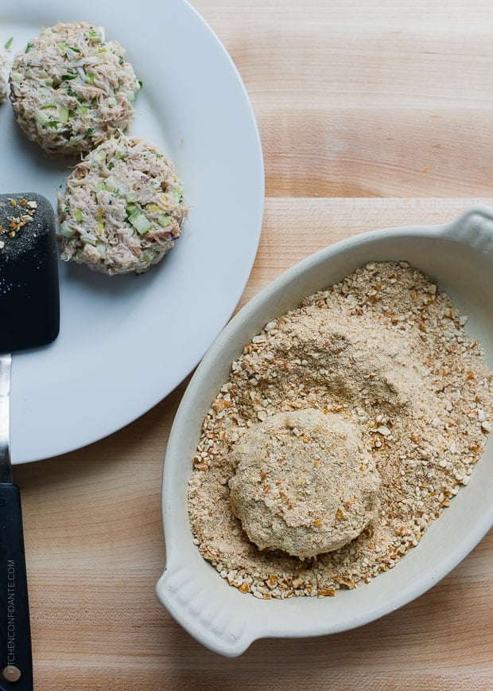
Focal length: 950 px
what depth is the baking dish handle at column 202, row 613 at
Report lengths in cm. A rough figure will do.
47cm
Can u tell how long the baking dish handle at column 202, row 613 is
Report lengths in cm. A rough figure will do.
6cm
